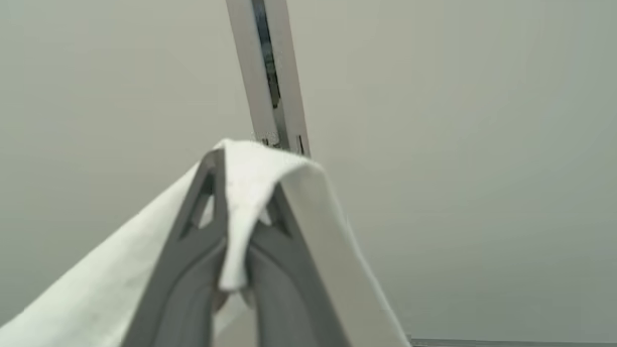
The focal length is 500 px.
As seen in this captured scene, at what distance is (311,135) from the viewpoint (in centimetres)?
78.4

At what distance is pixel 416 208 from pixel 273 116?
26.8cm

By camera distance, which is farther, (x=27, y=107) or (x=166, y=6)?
(x=27, y=107)

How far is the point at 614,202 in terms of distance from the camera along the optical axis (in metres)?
0.810

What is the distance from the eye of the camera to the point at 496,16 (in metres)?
0.692

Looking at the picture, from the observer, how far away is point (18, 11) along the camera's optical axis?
0.687 meters

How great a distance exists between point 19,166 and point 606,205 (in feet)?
3.070

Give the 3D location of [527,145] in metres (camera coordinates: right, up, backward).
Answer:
(0.308, 0.042, -0.775)

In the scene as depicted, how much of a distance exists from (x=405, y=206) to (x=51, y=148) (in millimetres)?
594

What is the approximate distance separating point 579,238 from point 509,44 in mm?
332

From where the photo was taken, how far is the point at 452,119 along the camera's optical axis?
0.762 m

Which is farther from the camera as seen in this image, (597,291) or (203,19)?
(597,291)

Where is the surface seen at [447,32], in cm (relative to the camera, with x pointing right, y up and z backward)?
(18.6, 19.2, -70.4)

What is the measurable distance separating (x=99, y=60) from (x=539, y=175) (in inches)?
26.84

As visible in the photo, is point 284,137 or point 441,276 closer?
point 284,137

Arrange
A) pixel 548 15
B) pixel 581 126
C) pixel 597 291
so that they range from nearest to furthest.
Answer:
pixel 548 15 < pixel 581 126 < pixel 597 291

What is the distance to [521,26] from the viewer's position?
696 mm

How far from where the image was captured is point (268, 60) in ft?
2.416

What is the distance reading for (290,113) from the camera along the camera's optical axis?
0.770 m

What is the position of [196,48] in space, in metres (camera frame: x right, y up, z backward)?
(-0.167, 0.186, -0.721)

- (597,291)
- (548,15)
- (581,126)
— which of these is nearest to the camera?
(548,15)

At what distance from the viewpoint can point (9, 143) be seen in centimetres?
79.1

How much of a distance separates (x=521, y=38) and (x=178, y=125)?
503 mm
